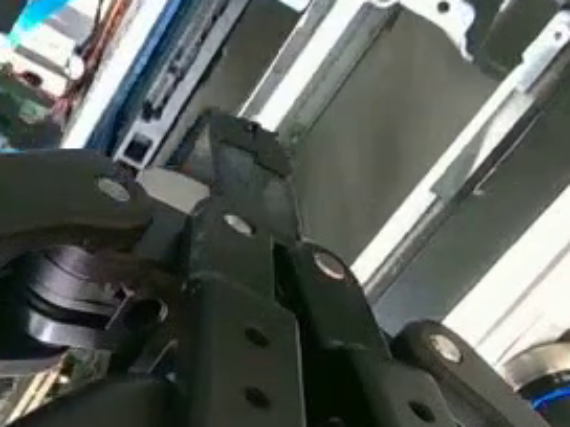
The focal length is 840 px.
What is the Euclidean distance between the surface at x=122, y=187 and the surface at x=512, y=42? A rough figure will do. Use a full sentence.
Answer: The surface at x=512, y=42 lies at a distance from the surface at x=122, y=187 of about 11cm.
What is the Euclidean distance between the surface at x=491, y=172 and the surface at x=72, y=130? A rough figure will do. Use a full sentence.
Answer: The surface at x=72, y=130 lies at a distance from the surface at x=491, y=172 of about 11cm.
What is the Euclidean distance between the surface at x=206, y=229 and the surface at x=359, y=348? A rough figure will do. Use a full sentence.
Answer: The surface at x=359, y=348 lies at a distance from the surface at x=206, y=229 of about 3cm.
